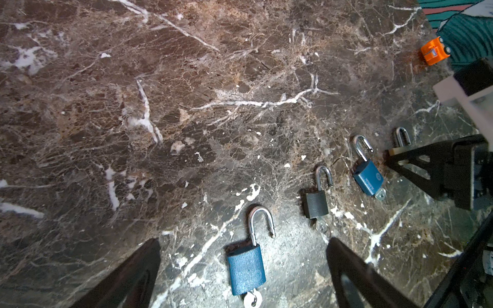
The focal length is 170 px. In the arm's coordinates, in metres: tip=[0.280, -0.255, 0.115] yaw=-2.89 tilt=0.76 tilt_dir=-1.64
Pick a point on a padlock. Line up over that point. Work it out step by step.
Padlock: pixel (368, 177)
Spot straight below the gripper: (212, 222)
Error right in the picture ≈ 0.214 m
Error up in the picture ≈ 0.047 m
Picture right, in the arm's axes = (cos(yaw), sin(yaw)) = (cos(-2.89), sin(-2.89)) = (-0.969, -0.249)
Picture up, in the arm's axes = (-sin(yaw), cos(yaw)) = (0.249, -0.969)
Move = error right × picture right + error up × picture up = 0.214 × (-0.969, -0.249) + 0.047 × (0.249, -0.969) = (-0.196, -0.099) m
New position = tip + move = (0.280, -0.255) + (-0.196, -0.099) = (0.084, -0.354) m
Distance to move = √((-0.196)² + (-0.099)²) = 0.220 m
Lined up already (within 0.02 m)? 0.220 ≥ 0.02, so no
